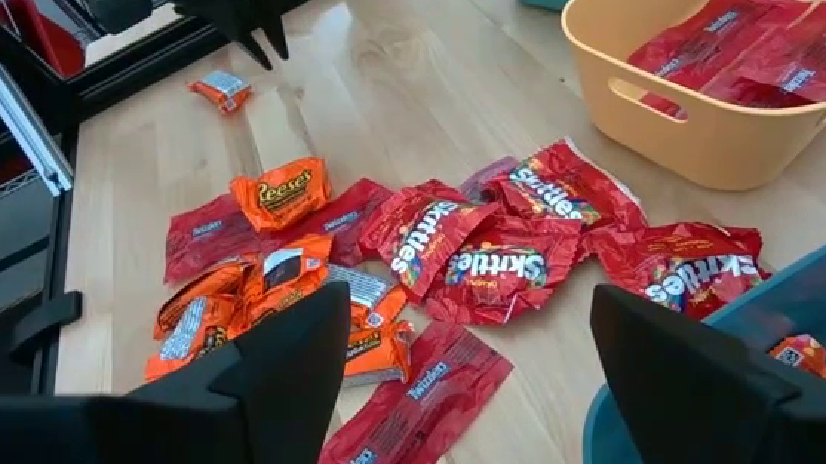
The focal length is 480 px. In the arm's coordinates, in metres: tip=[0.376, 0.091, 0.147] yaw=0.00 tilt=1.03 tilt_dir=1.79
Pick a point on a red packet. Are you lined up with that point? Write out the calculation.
Red packet: at (402, 432)
Where the gripper would land if lowered vertically: (562, 435)
Gap right in the image ≈ -0.077 m
Gap up in the image ≈ 0.004 m
Image right, in the arm's axes = (cos(yaw), sin(yaw)) = (cos(0.00), sin(0.00)) = (1.000, 0.000)
Image up, in the arm's axes = (-sin(yaw), cos(yaw)) = (0.000, 1.000)
Move = gap right × image right + gap up × image up = -0.077 × (1.000, 0.000) + 0.004 × (0.000, 1.000) = (-0.077, 0.004) m
Goal = tip + move = (0.376, 0.091) + (-0.077, 0.004) = (0.299, 0.095) m
Distance to move = √((-0.077)² + 0.004²) = 0.077 m
Lined up (within 0.02 m)? 0.077 ≥ 0.02, so no
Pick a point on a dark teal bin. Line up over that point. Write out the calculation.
Dark teal bin: at (810, 300)
Where the gripper would land if lowered vertically: (562, 435)
Gap right in the image ≈ 0.107 m
Gap up in the image ≈ 0.035 m
Image right, in the arm's axes = (cos(yaw), sin(yaw)) = (cos(0.00), sin(0.00)) = (1.000, 0.000)
Image up, in the arm's axes = (-sin(yaw), cos(yaw)) = (0.000, 1.000)
Move = gap right × image right + gap up × image up = 0.107 × (1.000, 0.000) + 0.035 × (0.000, 1.000) = (0.107, 0.035) m
Goal = tip + move = (0.376, 0.091) + (0.107, 0.035) = (0.483, 0.126) m
Distance to move = √(0.107² + 0.035²) = 0.113 m
Lined up already (within 0.02 m)? 0.113 ≥ 0.02, so no
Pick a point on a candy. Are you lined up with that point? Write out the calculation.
Candy: at (276, 197)
Where the gripper would land if lowered vertically: (562, 435)
Gap right in the image ≈ -0.174 m
Gap up in the image ≈ 0.166 m
Image right, in the arm's axes = (cos(yaw), sin(yaw)) = (cos(0.00), sin(0.00)) = (1.000, 0.000)
Image up, in the arm's axes = (-sin(yaw), cos(yaw)) = (0.000, 1.000)
Move = gap right × image right + gap up × image up = -0.174 × (1.000, 0.000) + 0.166 × (0.000, 1.000) = (-0.174, 0.166) m
Goal = tip + move = (0.376, 0.091) + (-0.174, 0.166) = (0.202, 0.257) m
Distance to move = √((-0.174)² + 0.166²) = 0.240 m
Lined up (within 0.02 m)? 0.240 ≥ 0.02, so no
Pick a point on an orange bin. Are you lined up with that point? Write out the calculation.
Orange bin: at (731, 146)
Where the gripper would land if lowered vertically: (562, 435)
Gap right in the image ≈ 0.104 m
Gap up in the image ≈ 0.114 m
Image right, in the arm's axes = (cos(yaw), sin(yaw)) = (cos(0.00), sin(0.00)) = (1.000, 0.000)
Image up, in the arm's axes = (-sin(yaw), cos(yaw)) = (0.000, 1.000)
Move = gap right × image right + gap up × image up = 0.104 × (1.000, 0.000) + 0.114 × (0.000, 1.000) = (0.104, 0.114) m
Goal = tip + move = (0.376, 0.091) + (0.104, 0.114) = (0.480, 0.205) m
Distance to move = √(0.104² + 0.114²) = 0.154 m
Lined up (within 0.02 m)? 0.154 ≥ 0.02, so no
